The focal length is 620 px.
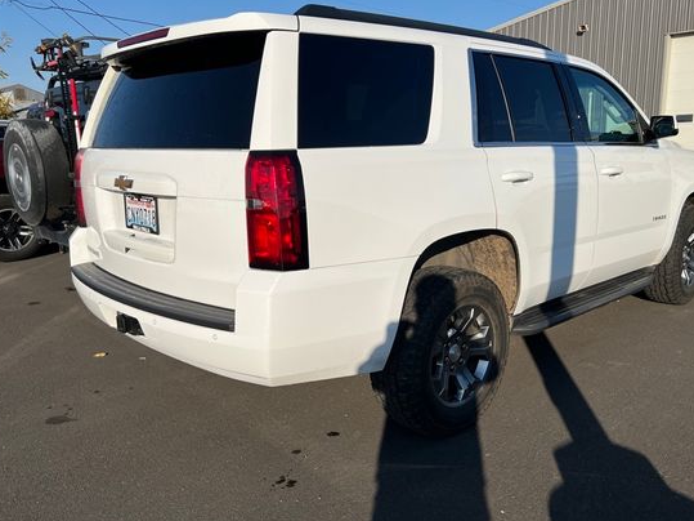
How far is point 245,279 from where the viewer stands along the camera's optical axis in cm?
247

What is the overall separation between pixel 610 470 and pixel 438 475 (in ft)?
2.57

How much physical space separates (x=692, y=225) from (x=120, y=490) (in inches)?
182

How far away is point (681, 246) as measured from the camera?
16.0 ft

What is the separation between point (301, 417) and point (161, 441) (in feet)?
2.39

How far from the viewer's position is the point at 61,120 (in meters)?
9.51

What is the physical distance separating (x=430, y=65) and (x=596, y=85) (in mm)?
1919

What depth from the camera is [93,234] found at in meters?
3.50

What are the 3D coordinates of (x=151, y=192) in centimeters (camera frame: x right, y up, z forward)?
(-88, 31, 283)

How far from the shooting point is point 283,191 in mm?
2363

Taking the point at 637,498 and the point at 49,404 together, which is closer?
the point at 637,498

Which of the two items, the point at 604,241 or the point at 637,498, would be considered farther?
the point at 604,241

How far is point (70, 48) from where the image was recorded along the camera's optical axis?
966cm

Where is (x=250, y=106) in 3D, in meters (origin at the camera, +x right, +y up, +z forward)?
(-0.39, 0.62, 2.51)

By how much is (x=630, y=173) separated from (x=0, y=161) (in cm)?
672

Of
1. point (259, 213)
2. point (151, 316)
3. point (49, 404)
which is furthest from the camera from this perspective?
point (49, 404)

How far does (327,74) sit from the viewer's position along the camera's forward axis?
8.52ft

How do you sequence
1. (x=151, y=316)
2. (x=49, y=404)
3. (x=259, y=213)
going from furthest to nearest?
(x=49, y=404) → (x=151, y=316) → (x=259, y=213)

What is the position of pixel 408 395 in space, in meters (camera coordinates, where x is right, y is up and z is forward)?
(0.29, -0.62, 2.83)

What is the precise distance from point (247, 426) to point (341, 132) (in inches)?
65.2

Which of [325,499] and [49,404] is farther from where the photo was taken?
[49,404]

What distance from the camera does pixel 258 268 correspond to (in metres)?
2.45

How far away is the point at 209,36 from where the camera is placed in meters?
2.67
